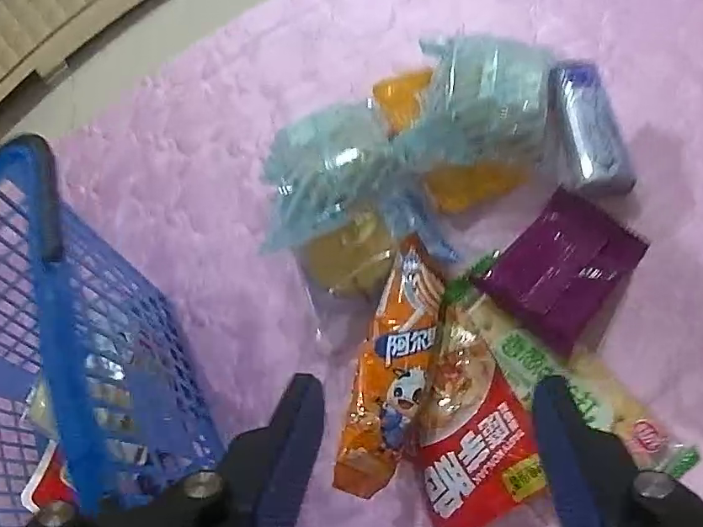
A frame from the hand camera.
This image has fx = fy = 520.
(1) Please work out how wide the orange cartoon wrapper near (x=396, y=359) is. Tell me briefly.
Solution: That'd be about 3.0 centimeters.
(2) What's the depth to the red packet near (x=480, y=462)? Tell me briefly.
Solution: Somewhere near 20.2 centimeters.
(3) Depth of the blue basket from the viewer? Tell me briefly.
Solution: Depth: 22.6 centimeters.
